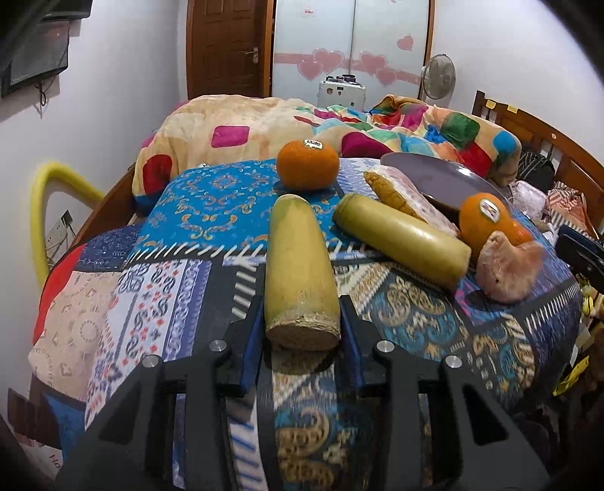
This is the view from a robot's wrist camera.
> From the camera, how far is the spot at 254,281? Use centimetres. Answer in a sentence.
In this image, the depth of the spot at 254,281 is roughly 14.5 centimetres.
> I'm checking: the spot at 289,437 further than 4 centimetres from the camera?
yes
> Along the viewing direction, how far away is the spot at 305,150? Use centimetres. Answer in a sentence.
From the viewpoint of this photo, the spot at 305,150 is 21.1 centimetres away.
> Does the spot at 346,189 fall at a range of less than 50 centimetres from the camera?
yes
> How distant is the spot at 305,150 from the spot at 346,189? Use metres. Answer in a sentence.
The spot at 305,150 lies at a distance from the spot at 346,189 of about 0.067 metres.
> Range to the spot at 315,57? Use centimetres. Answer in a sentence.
The spot at 315,57 has a depth from the camera of 153.0 centimetres.
